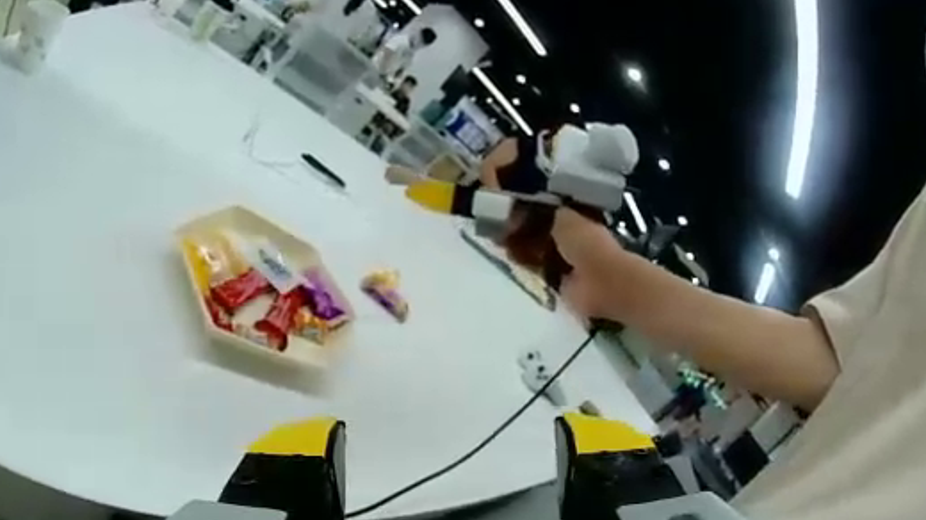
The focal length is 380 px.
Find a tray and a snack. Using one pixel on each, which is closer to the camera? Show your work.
Tray: pixel (241, 221), depth ≈ 39.4 cm
Snack: pixel (378, 284), depth ≈ 56.4 cm
Depths: 39.4 < 56.4
Closer: tray
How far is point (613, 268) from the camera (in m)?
0.279
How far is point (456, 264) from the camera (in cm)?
103.7
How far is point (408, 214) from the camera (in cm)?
105.8
